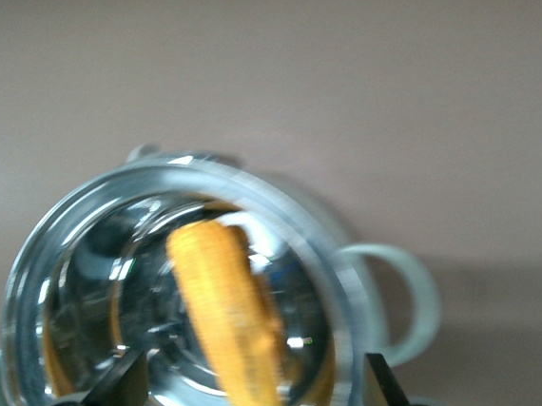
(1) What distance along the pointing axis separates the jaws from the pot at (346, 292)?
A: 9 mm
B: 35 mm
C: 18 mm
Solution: B
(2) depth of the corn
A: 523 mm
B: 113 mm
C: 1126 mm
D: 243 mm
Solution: D
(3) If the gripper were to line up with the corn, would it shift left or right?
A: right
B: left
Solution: B
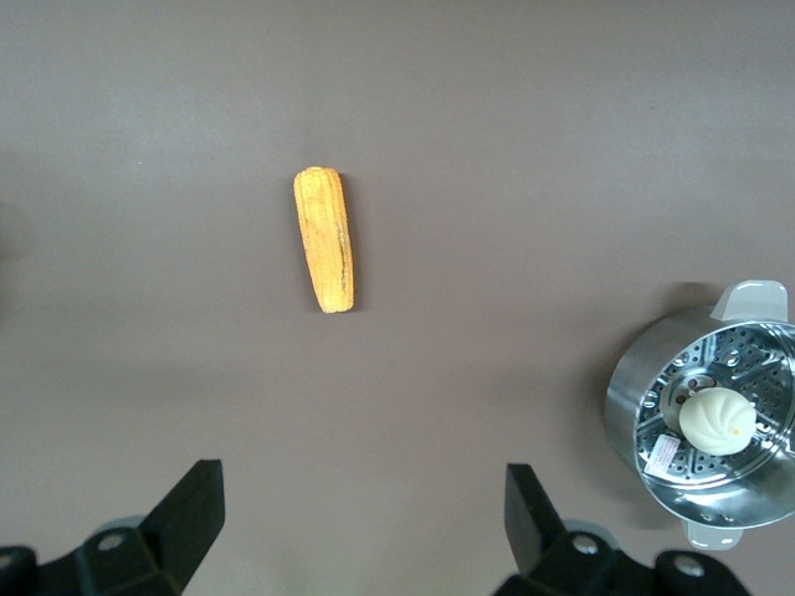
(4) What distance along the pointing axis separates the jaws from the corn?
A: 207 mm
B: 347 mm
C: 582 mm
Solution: B
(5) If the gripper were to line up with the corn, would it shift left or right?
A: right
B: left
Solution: B
